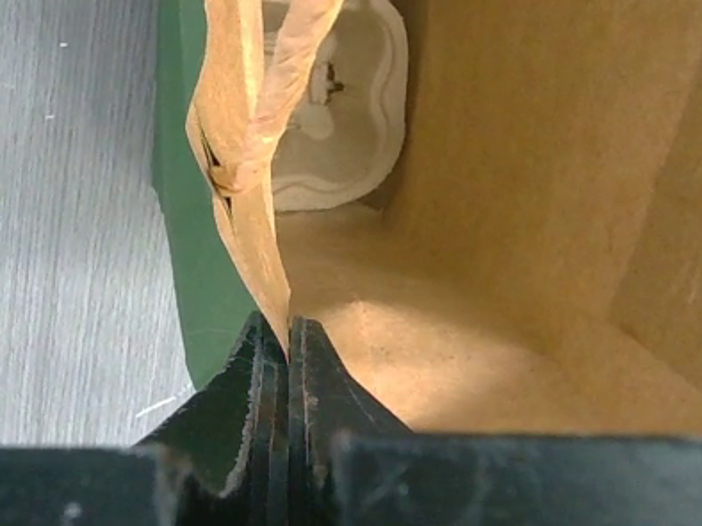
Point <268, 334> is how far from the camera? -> 127 millimetres.
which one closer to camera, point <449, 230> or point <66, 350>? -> Point <449, 230>.
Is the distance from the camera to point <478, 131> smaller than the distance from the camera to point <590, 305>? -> No.
